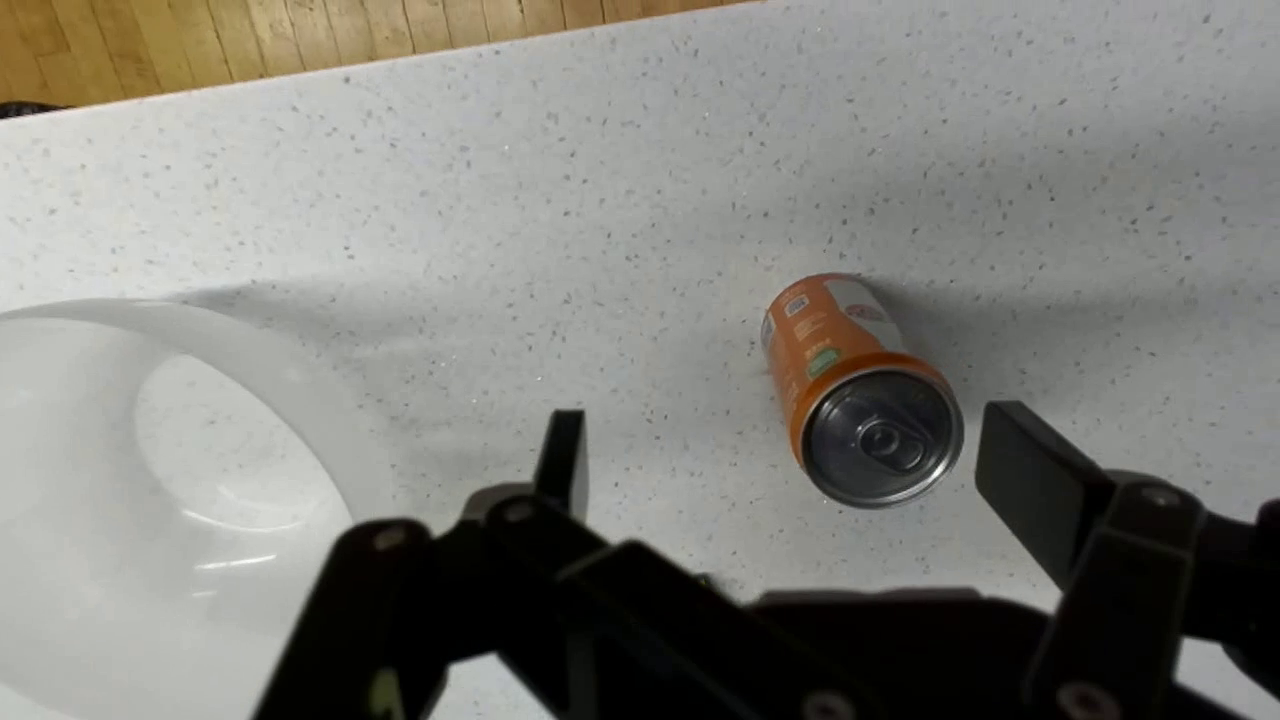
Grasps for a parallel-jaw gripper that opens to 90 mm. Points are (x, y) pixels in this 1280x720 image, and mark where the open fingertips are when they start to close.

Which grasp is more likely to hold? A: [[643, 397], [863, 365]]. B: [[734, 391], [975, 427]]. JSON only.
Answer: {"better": "B", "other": "finger_hits_object"}

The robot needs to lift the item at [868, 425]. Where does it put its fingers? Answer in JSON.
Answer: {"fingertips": [[763, 450], [955, 344]]}

